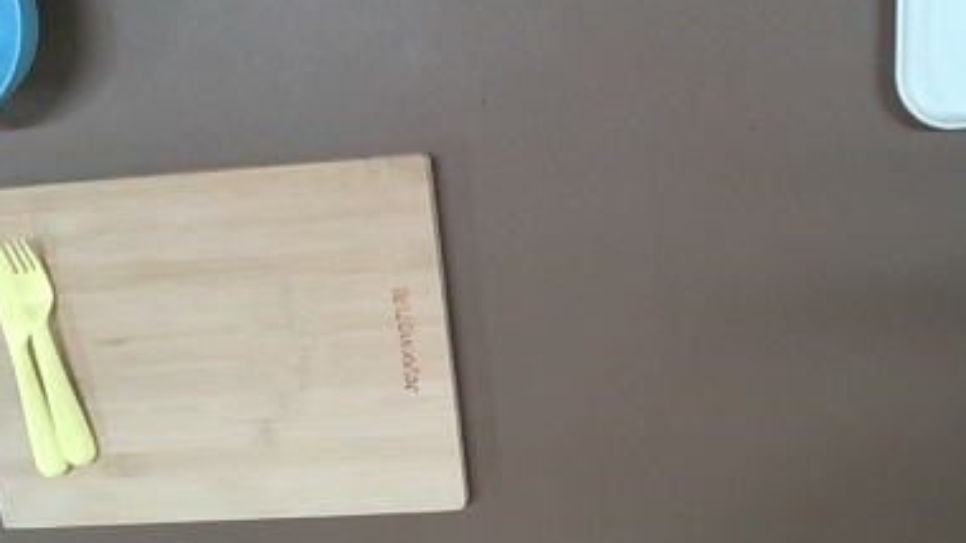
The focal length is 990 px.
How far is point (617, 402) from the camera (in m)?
0.649
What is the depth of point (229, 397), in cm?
65.2
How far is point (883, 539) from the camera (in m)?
0.655
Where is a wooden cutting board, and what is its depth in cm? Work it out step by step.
Location: (252, 315)
Opposite edges: (185, 173), (214, 517)
Span in pixels = √((214 - 185)² + (517 - 173)²) = 345 px
Actual span ≈ 23.6 cm
Distance = focal length · actual span / span in pixels = 990 · 23.6 / 345 = 67.7 cm
